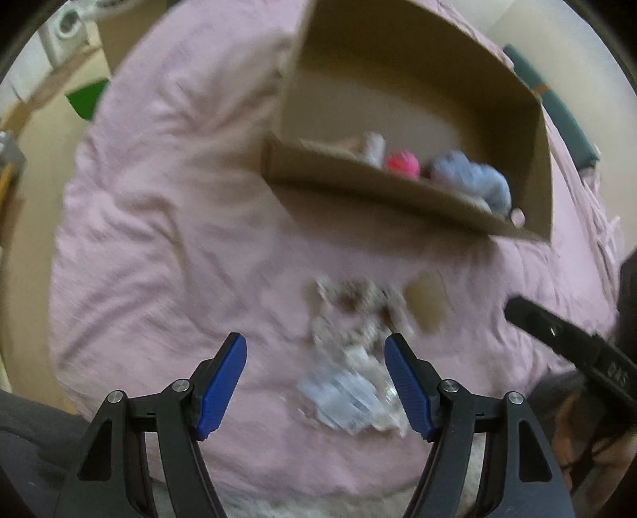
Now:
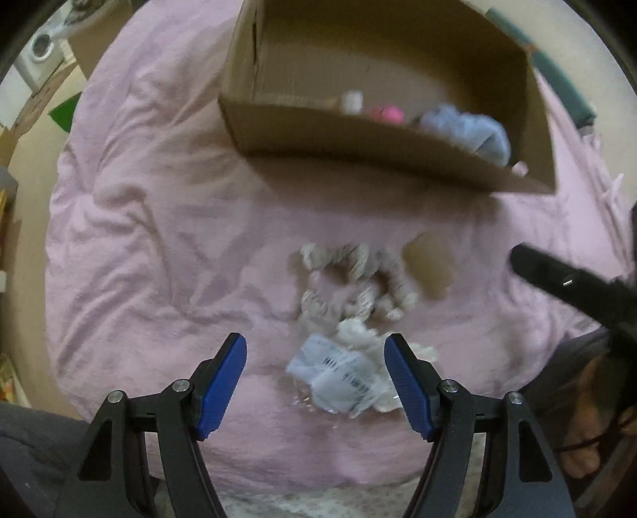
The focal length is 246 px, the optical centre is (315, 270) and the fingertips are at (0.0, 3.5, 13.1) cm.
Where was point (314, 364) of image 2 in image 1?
[321, 384]
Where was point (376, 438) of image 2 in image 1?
[369, 454]
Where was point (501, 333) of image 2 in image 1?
[487, 368]
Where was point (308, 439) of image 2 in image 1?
[310, 451]
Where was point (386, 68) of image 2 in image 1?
[407, 109]
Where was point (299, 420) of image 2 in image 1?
[303, 433]
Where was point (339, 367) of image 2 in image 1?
[343, 388]
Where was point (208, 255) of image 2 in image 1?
[230, 276]
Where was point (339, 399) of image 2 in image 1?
[341, 416]
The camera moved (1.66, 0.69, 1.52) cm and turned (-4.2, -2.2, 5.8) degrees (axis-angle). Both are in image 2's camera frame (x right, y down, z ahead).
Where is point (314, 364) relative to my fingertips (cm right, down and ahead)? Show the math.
In image 1: (321, 384)
Lens distortion: too large to triangulate
Depth by eye ≈ 12.0 cm
Right of the camera ≈ -0.1 cm
Down from the camera ≈ 4.8 cm
From the fingertips = (right, down, depth) - fingertips = (-0.1, 4.8, 12.0) - (0.0, 3.5, 13.1) = (-0.1, 1.3, -1.1) cm
Between the fingers? maybe
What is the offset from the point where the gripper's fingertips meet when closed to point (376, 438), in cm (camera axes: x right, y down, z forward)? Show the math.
In image 1: (369, 454)
Lens distortion: too large to triangulate
Depth by eye ≈ 12.2 cm
Right of the camera ≈ 3.7 cm
Down from the camera ≈ 10.3 cm
From the fingertips = (right, down, depth) - fingertips = (3.7, 10.3, 12.2) - (0.0, 3.5, 13.1) = (3.7, 6.8, -0.9) cm
Between the fingers? no
